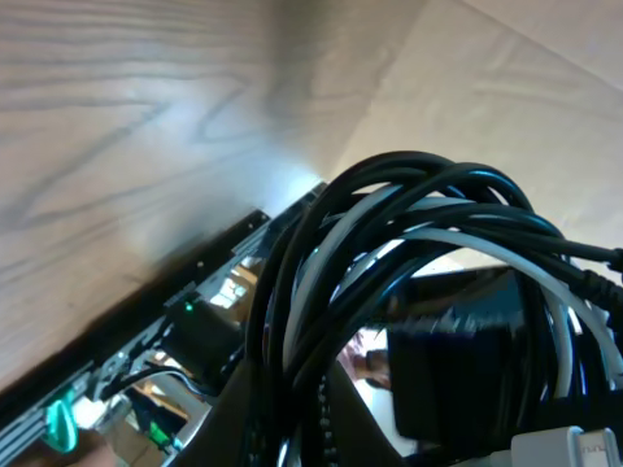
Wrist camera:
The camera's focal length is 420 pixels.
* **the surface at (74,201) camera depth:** 22.0 cm
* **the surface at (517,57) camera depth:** 70.2 cm
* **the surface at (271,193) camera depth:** 57.8 cm
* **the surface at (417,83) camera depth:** 76.8 cm
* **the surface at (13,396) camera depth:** 27.6 cm
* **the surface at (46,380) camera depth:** 29.3 cm
